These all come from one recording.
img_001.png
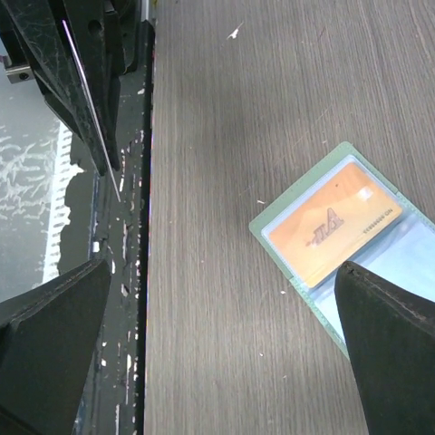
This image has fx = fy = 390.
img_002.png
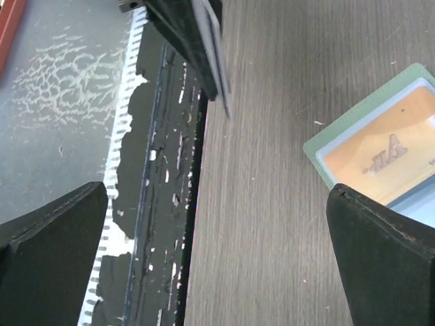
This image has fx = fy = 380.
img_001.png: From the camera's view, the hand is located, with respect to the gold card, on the left.
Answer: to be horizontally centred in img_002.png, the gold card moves left.
